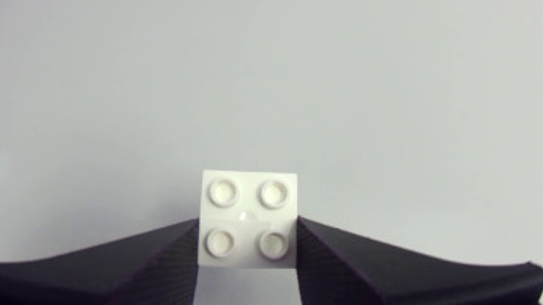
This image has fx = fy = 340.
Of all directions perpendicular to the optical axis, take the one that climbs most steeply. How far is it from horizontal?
24 degrees
